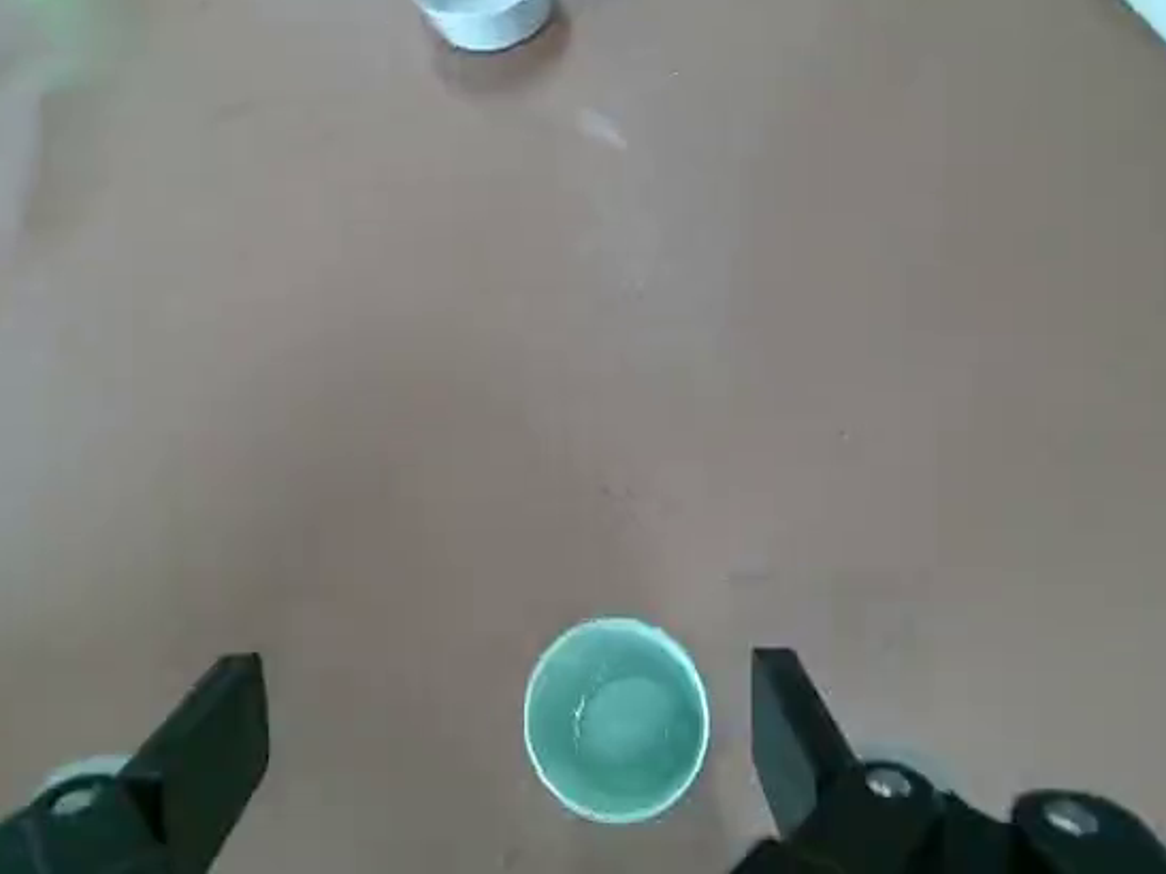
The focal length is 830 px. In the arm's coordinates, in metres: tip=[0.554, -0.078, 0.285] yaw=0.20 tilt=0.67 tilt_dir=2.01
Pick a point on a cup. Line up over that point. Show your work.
Cup: pixel (617, 717)
Where the gripper would land: (648, 767)
Offset right in the image ≈ -0.016 m
Offset up in the image ≈ 0.024 m
Image right, in the arm's axes = (cos(yaw), sin(yaw)) = (cos(0.20), sin(0.20)) = (0.980, 0.199)
Image up, in the arm's axes = (-sin(yaw), cos(yaw)) = (-0.199, 0.980)
Move = offset right · image right + offset up · image up = -0.016 · (0.980, 0.199) + 0.024 · (-0.199, 0.980) = (-0.020, 0.020) m
Target = tip + move = (0.554, -0.078) + (-0.020, 0.020) = (0.534, -0.058) m
Length of the move = √((-0.020)² + 0.020²) = 0.028 m
Lined up already (within 0.02 m)? 0.028 ≥ 0.02, so no
